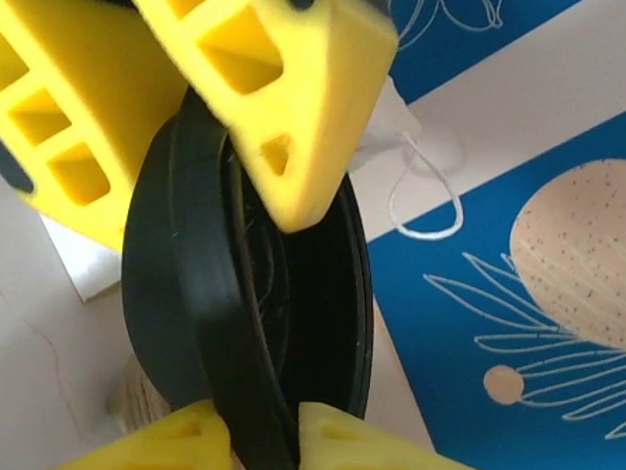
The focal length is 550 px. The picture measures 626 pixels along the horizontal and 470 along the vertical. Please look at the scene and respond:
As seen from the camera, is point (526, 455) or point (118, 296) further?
point (526, 455)

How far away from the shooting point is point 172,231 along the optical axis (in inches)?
3.12

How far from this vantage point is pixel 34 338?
371mm

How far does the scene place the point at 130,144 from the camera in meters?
0.091

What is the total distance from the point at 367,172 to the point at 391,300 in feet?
0.495

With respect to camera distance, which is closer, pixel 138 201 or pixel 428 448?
pixel 138 201

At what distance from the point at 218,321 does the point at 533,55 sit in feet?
1.951

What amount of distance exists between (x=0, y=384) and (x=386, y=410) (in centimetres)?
38.8

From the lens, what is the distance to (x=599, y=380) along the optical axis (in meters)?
0.510

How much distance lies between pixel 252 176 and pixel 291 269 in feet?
0.214

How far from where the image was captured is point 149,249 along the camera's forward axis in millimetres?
85

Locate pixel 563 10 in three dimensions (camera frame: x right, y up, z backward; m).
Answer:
(0.253, 0.228, -0.582)

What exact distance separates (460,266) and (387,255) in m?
0.080

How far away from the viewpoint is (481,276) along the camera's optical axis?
57.2cm

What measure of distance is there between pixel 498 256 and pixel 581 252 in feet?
0.238

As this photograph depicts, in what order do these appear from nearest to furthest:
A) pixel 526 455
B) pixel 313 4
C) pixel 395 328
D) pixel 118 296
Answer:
pixel 313 4, pixel 118 296, pixel 526 455, pixel 395 328

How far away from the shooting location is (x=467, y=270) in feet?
1.902

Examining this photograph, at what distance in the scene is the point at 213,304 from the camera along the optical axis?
8.1 cm

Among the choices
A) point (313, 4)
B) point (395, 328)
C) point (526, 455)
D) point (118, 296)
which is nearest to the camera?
point (313, 4)

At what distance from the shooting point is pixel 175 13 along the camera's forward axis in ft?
0.247

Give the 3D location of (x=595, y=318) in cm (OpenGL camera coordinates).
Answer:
(25.3, -7.5, -52.0)

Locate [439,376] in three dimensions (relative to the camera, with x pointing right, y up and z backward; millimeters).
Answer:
(127, -143, -574)

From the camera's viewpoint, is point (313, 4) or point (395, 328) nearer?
point (313, 4)
